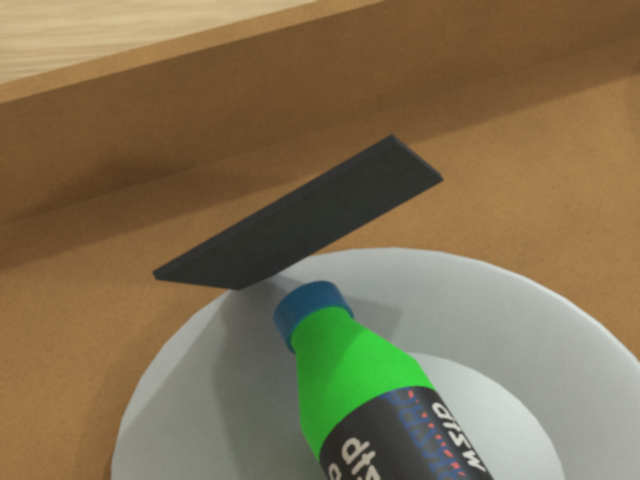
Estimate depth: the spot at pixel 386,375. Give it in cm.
roughly 43.3 cm
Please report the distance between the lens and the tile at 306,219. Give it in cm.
roughly 45.2 cm
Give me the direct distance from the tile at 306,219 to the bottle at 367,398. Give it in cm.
roughly 7.2 cm
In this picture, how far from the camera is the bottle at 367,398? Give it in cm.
roughly 42.7 cm
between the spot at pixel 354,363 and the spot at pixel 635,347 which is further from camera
the spot at pixel 635,347
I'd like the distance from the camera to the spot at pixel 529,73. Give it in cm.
roughly 64.2 cm
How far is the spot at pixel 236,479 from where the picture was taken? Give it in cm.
roughly 46.8 cm
